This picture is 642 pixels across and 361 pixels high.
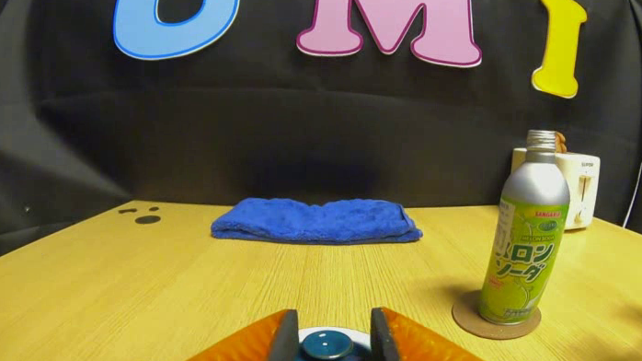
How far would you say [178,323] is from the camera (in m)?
0.22

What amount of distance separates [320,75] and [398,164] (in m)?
0.26

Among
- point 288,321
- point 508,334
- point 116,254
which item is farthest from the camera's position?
point 116,254

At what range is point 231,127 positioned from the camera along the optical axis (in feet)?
1.91

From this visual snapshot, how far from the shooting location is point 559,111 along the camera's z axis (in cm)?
53.3

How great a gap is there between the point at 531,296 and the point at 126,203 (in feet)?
2.76

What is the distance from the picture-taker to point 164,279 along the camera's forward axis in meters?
0.31

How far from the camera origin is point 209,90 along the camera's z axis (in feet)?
1.79

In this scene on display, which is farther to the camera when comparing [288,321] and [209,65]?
[209,65]

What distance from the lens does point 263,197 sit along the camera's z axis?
0.65m

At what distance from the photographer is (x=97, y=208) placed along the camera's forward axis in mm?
619

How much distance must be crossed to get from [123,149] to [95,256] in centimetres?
35.0

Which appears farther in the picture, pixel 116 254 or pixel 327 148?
pixel 327 148

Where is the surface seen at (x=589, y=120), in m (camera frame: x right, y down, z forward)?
(0.691, -0.179, 0.517)

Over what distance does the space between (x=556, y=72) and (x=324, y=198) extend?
668 millimetres

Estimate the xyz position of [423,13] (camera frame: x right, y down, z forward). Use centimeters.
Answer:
(20.1, -38.6, 48.9)

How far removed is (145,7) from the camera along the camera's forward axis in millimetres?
439

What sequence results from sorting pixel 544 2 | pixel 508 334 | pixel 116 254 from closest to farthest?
pixel 508 334, pixel 116 254, pixel 544 2

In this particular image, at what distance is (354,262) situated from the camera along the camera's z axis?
0.39 meters

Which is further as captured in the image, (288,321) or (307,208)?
(307,208)

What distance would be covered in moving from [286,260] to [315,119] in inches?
12.51

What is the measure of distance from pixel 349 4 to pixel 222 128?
382mm

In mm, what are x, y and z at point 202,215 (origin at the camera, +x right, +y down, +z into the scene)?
(-254, 83, 600)
